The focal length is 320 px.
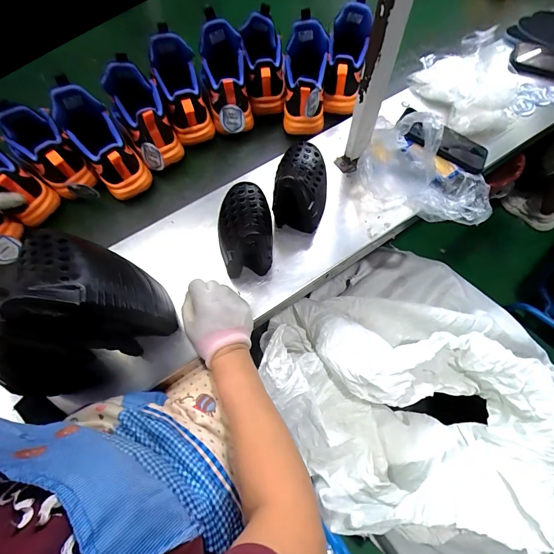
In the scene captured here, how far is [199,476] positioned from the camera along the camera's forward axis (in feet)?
1.115

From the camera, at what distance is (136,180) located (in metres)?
0.563

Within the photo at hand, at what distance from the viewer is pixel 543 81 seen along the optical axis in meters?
0.697

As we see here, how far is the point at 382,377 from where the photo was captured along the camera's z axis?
1.637ft

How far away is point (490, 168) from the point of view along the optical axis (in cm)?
60.8

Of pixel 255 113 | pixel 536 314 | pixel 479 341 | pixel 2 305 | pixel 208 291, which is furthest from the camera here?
pixel 536 314

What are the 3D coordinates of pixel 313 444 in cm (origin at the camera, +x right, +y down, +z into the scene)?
(5.9, 27.5, 52.7)

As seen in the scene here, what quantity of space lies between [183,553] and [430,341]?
48.0cm

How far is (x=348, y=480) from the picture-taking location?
20.71 inches

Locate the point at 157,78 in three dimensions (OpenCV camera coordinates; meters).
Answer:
(-0.216, -0.360, 0.584)

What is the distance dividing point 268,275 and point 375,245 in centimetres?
18.8

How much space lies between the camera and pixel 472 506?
473 mm

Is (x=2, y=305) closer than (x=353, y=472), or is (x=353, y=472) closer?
(x=2, y=305)

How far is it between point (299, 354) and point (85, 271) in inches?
14.42

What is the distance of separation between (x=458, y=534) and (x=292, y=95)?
0.789 meters

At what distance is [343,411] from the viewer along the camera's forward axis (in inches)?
22.87

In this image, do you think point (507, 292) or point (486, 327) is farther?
point (507, 292)

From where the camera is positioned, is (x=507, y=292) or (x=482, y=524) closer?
(x=482, y=524)

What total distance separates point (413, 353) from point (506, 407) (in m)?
0.230

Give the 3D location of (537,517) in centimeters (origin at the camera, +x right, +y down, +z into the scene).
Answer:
(37.4, 34.5, 46.2)

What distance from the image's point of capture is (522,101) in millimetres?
640

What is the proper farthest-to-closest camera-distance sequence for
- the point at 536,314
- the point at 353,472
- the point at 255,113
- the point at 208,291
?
1. the point at 536,314
2. the point at 255,113
3. the point at 353,472
4. the point at 208,291

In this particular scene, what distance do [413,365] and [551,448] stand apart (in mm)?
251
